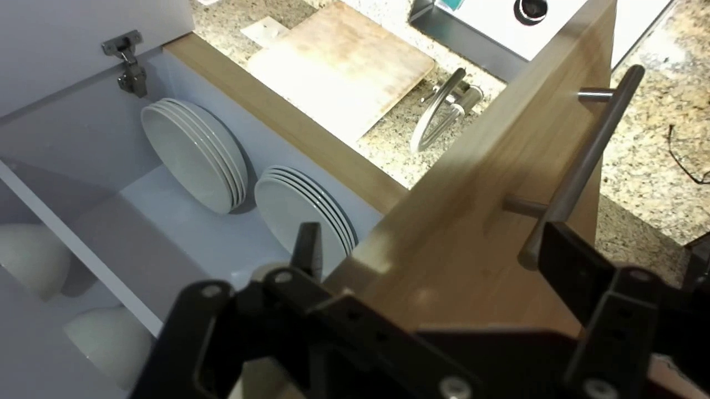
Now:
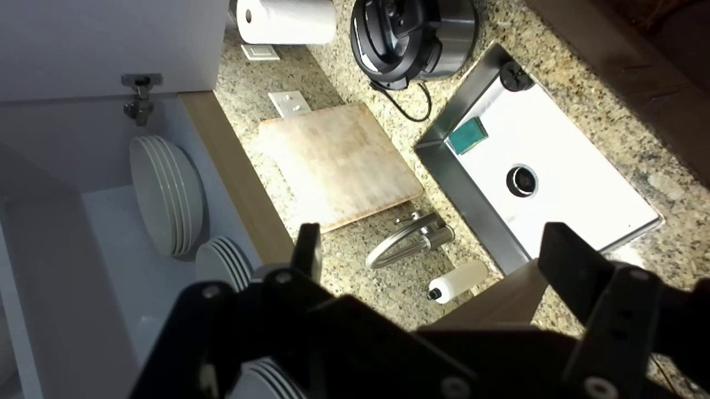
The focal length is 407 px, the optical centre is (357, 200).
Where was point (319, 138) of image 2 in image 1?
[312, 51]
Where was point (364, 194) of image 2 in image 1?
[380, 88]
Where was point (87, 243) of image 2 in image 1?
[150, 231]
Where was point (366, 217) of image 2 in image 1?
[390, 110]
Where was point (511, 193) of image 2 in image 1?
[524, 24]
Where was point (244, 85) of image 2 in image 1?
[214, 31]
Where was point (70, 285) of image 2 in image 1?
[156, 272]
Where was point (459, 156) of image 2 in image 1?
[456, 12]
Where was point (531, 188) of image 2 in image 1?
[542, 12]
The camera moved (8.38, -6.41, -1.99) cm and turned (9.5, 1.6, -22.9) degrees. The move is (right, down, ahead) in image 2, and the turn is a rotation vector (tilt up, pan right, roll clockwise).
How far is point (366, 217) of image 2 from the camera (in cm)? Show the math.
In image 1: (390, 110)
Lens distortion: small
Corrected for the turn = (390, 110) rotated by (-9.5, -1.6, 22.9) degrees = (397, 194)
Parallax in x = 397 - 366 = 31 px
Pixels from centre = 397 - 357 = 40 px
Depth = (focal length × move right - pixels from centre × move ahead) / parallax = (407 × 8.38 - 40 × (-1.99)) / 31 = (3410.66 - (-79.6)) / 31 = 3490.26 / 31 = 112.6 cm
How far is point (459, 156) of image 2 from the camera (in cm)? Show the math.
In image 1: (456, 12)
Lens distortion: small
Corrected for the turn = (456, 12) rotated by (-9.5, -1.6, 22.9) degrees = (488, 135)
Parallax in x = 488 - 459 = 29 px
Pixels from centre = 488 - 357 = 131 px
Depth = (focal length × move right - pixels from centre × move ahead) / parallax = (407 × 8.38 - 131 × (-1.99)) / 29 = (3410.66 - (-260.69)) / 29 = 3671.35 / 29 = 126.6 cm
